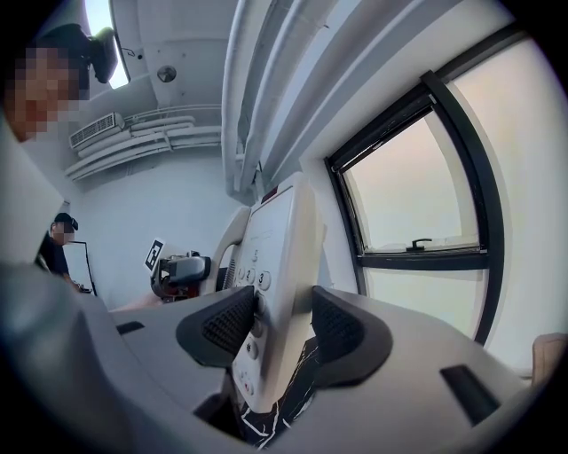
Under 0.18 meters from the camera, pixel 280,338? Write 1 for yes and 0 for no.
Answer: 1
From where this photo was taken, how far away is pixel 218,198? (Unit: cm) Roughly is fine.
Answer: 174 centimeters
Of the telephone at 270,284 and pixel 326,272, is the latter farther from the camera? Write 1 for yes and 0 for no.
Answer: 1
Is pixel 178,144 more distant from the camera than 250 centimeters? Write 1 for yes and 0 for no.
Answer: 0
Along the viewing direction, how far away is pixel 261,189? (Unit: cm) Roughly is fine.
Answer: 151 centimeters
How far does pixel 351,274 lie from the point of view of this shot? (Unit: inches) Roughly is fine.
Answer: 38 inches
